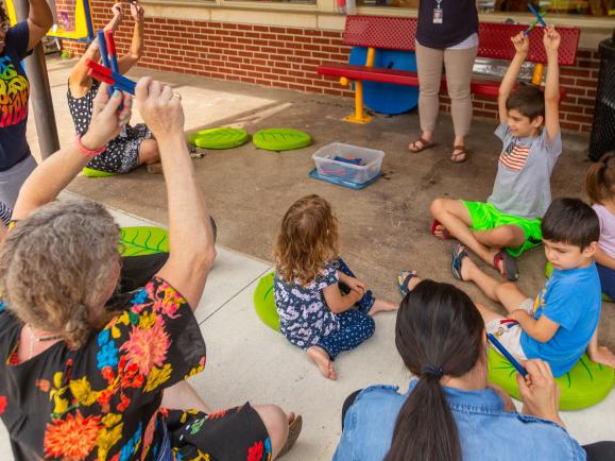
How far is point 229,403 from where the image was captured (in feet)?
7.94

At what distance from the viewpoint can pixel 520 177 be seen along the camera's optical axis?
3263 millimetres

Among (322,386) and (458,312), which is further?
(322,386)

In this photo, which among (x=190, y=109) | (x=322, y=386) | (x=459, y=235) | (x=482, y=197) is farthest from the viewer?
(x=190, y=109)

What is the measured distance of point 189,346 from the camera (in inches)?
51.9

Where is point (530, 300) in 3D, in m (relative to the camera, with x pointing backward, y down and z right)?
(-2.78, 0.30, 0.97)

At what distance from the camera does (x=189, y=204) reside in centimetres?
135

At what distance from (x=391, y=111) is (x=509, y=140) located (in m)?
2.66

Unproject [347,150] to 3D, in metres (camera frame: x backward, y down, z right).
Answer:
(-4.57, -0.59, 0.29)

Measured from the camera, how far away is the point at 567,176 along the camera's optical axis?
441 centimetres

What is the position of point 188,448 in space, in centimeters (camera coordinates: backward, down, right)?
(-180, 61, -33)

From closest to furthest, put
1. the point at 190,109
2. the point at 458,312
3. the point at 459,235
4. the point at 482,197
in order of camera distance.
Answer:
the point at 458,312
the point at 459,235
the point at 482,197
the point at 190,109

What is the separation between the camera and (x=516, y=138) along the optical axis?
3.28 meters

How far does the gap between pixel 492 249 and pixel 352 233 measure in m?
0.79

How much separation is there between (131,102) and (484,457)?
4.02ft

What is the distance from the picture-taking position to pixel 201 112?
619 centimetres

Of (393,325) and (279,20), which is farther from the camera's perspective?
(279,20)

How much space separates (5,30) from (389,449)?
109 inches

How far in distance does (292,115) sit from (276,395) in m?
3.97

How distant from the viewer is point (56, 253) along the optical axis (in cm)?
122

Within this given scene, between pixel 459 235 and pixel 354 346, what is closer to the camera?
pixel 354 346

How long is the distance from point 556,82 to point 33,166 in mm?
2657

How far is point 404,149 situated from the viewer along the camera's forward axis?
502 cm
